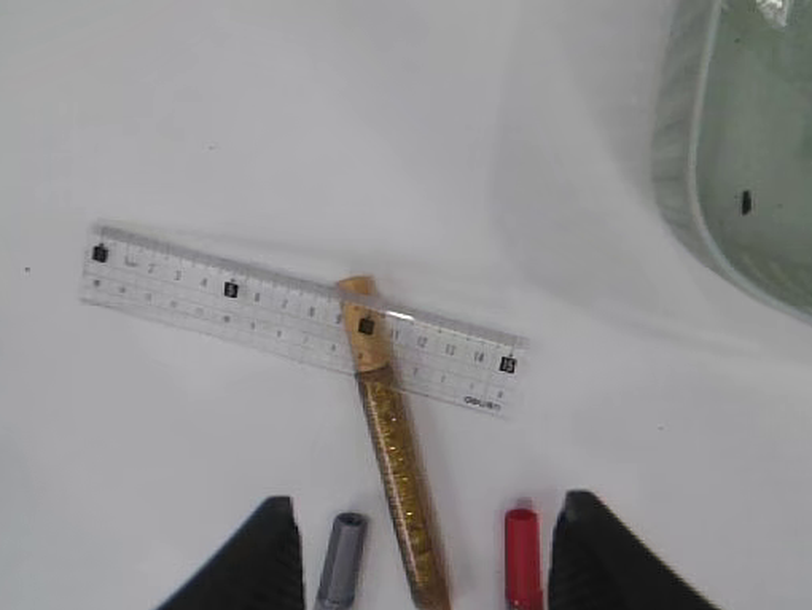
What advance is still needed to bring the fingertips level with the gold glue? About 13.5 cm
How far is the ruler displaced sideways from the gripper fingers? 4.0 cm left
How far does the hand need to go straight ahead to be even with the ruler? About 16.0 cm
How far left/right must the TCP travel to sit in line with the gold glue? 0.7 cm left
